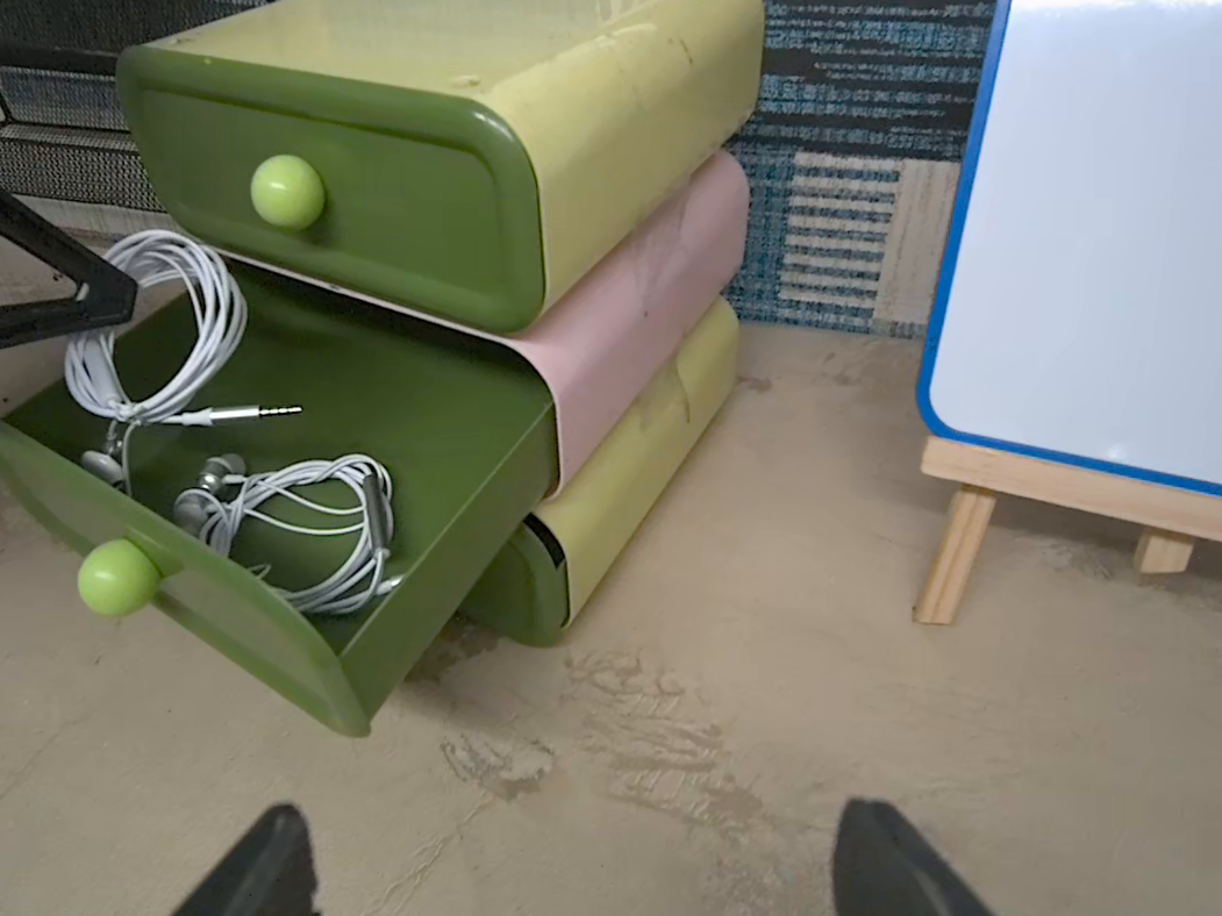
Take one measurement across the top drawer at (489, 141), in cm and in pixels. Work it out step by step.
True span ≈ 23.7 cm
Edges: (130, 124), (712, 152)
Span in the image = sqrt((712 - 130)^2 + (152 - 124)^2) = 583 px
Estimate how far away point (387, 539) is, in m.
0.30
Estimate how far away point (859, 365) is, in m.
0.53
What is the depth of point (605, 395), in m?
0.32
